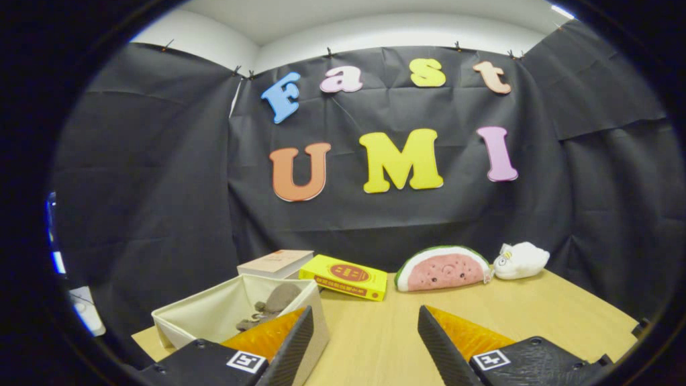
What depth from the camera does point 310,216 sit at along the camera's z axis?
101.0 centimetres

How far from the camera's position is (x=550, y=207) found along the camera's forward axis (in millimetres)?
685

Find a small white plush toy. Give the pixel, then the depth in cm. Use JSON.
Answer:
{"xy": [523, 259], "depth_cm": 45.5}

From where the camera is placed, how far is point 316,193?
1.019 m

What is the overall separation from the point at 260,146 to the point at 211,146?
0.289 m

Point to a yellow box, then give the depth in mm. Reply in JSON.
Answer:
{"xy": [343, 277], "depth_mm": 579}

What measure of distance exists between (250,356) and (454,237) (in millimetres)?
946

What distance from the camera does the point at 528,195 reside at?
0.745 meters

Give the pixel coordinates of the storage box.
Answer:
(203, 314)

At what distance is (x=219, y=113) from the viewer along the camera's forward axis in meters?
1.036

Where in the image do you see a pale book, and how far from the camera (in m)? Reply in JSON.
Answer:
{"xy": [274, 263], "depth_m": 0.649}

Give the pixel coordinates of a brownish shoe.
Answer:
(271, 304)

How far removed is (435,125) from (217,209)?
1189 millimetres

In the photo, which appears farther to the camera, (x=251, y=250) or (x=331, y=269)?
(x=251, y=250)

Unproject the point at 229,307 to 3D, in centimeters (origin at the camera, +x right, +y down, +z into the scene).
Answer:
(-25.8, 26.8, 35.1)

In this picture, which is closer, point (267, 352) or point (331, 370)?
point (267, 352)

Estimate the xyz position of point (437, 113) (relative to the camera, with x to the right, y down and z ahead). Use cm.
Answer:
(43.5, -45.6, 90.6)

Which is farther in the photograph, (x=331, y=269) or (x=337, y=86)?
(x=337, y=86)

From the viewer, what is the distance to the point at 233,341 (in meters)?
0.077

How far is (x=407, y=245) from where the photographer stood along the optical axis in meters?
0.882

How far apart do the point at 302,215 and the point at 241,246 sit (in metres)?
0.426

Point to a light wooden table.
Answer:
(372, 378)

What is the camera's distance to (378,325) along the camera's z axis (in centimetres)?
40.3
